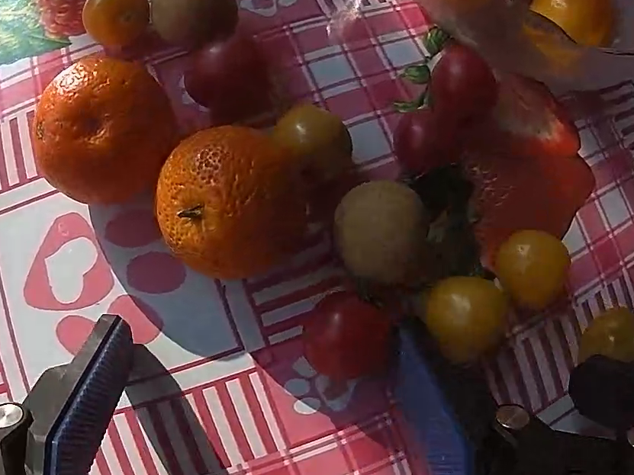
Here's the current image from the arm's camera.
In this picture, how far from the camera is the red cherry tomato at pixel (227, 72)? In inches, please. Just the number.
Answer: 4.8
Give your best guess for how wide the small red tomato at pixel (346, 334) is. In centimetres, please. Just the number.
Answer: 2.1
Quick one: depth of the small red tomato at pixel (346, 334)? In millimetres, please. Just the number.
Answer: 103
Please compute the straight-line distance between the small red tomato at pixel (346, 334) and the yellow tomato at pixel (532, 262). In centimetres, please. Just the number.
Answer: 5.4
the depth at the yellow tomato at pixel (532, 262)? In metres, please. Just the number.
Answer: 0.108
